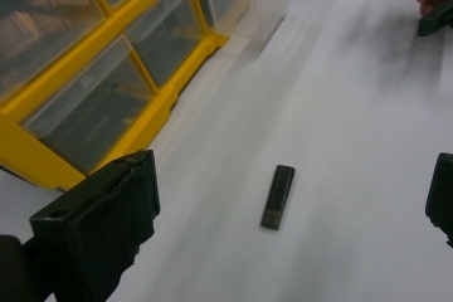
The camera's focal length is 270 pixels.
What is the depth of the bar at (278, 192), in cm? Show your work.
True size ≈ 6.1 cm
Endpoints: (269, 227), (286, 166)
Size in the image = √((286 - 269)² + (227 - 166)²) = 63 px
Distance = focal length · true size / size in the image = 270 · 6.1 / 63 = 26.1 cm
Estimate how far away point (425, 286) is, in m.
0.201
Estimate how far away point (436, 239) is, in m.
0.219
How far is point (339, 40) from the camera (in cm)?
37.7
